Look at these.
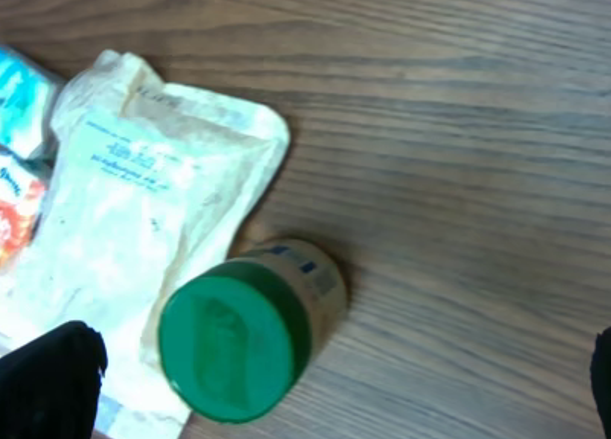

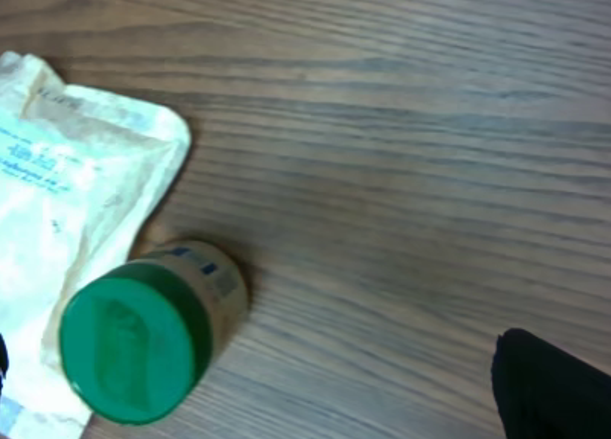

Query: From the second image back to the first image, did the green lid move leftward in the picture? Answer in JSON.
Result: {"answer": "no"}
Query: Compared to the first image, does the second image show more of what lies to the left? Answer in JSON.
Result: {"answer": "no"}
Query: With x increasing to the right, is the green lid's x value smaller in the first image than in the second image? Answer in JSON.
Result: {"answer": "no"}
